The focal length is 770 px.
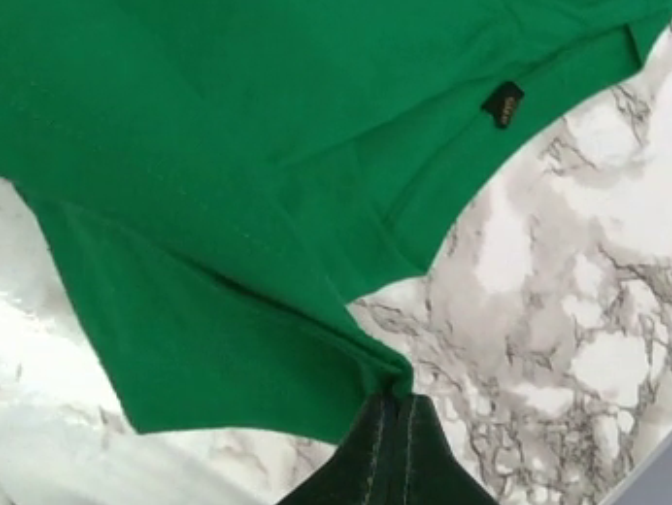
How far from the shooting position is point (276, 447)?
339 mm

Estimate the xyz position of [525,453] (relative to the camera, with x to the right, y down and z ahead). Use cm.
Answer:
(10.0, 10.6, 38.7)

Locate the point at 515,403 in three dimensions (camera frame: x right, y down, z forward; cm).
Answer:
(9.1, 7.6, 37.5)

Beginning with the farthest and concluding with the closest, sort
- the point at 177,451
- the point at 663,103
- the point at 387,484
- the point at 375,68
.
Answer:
1. the point at 663,103
2. the point at 177,451
3. the point at 375,68
4. the point at 387,484

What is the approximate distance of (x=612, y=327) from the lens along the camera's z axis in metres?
0.382

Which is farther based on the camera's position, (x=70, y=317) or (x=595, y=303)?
(x=595, y=303)

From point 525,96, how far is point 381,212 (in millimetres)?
79

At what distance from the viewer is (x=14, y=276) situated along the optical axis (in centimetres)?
28.4

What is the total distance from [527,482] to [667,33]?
0.236 m

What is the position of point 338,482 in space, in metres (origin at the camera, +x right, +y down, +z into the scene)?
(0.000, 0.030, 0.098)

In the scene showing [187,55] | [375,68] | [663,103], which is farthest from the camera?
[663,103]

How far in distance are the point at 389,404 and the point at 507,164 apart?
0.714 ft

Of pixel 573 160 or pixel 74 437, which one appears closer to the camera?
pixel 74 437

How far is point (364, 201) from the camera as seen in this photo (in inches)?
12.13

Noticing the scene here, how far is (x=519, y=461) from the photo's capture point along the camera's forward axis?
38.8cm

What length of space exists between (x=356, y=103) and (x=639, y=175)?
15.5cm

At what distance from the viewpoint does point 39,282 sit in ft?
0.944

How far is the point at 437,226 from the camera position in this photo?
32.5 cm

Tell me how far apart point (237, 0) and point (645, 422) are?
30.9 cm

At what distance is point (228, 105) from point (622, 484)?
31.1cm

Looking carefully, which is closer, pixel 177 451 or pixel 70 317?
pixel 70 317

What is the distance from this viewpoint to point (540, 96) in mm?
323

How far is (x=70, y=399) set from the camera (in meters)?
0.304
